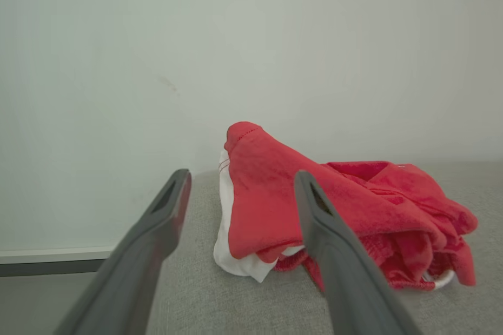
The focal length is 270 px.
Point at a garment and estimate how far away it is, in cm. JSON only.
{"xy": [409, 223], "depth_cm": 14.4}
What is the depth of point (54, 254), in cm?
55.1
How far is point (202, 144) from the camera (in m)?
0.515
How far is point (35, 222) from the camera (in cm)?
52.2
